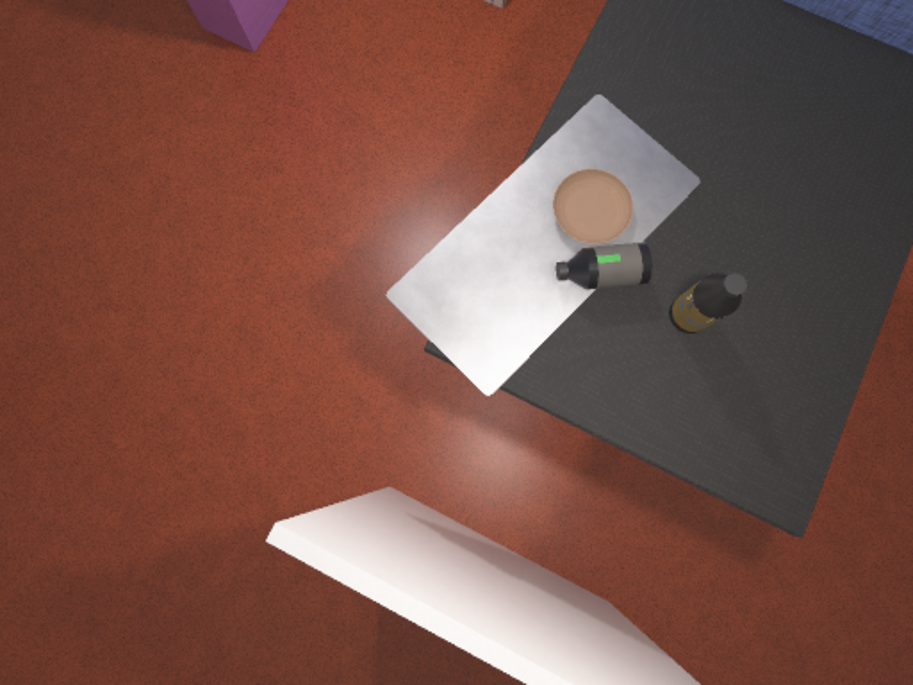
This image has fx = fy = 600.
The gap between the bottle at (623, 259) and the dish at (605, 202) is 1.3cm.
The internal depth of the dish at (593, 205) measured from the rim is 1.8cm.
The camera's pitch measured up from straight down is 12°.
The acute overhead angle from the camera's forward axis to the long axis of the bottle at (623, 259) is 84°.
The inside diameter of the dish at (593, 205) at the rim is 12.8cm.
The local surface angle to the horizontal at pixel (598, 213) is 0°.
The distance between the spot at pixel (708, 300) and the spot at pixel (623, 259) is 14.1cm.
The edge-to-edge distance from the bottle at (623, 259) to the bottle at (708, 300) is 5.3cm.
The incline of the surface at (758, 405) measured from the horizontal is 0°.
